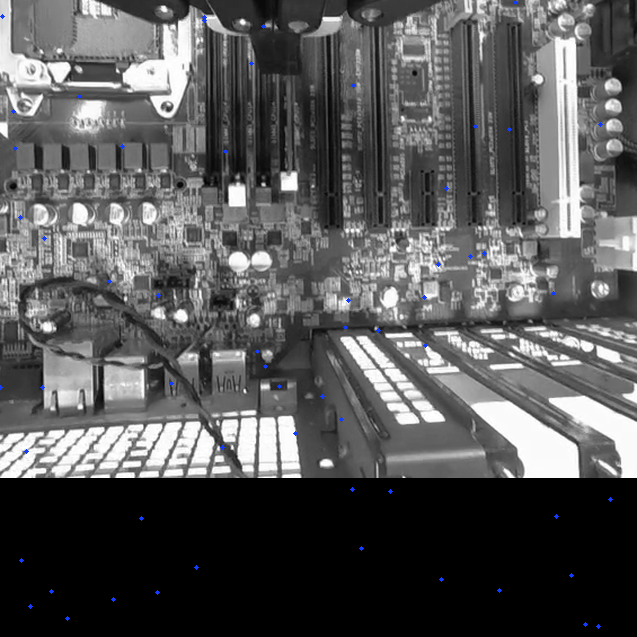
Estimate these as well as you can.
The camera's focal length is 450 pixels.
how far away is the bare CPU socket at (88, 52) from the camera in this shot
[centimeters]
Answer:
Approx. 17.9 cm
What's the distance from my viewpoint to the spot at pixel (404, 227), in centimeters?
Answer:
Approx. 19.7 cm
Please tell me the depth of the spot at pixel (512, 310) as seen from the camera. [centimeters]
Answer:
Approx. 20.3 cm
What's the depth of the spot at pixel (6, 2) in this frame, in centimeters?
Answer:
Approx. 17.6 cm
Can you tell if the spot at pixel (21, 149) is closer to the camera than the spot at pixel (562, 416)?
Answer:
No
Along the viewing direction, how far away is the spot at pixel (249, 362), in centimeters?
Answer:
Approx. 18.8 cm
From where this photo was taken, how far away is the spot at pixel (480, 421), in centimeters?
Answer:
Approx. 9.9 cm
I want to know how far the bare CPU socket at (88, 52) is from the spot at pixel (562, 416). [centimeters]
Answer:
Approx. 20.6 cm
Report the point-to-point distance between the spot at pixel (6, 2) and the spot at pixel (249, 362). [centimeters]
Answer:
Approx. 17.9 cm
